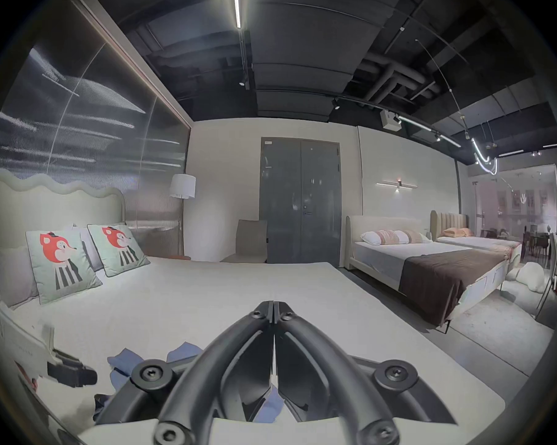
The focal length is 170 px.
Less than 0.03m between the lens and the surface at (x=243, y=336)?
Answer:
No.
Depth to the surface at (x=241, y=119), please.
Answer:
Around 2.85m.
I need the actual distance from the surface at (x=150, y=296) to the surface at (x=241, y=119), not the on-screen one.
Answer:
Around 3.19m.
